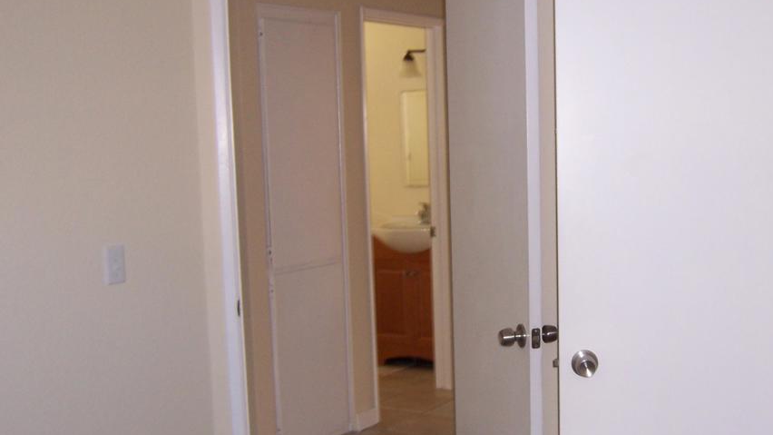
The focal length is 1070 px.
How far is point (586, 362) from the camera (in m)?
2.518
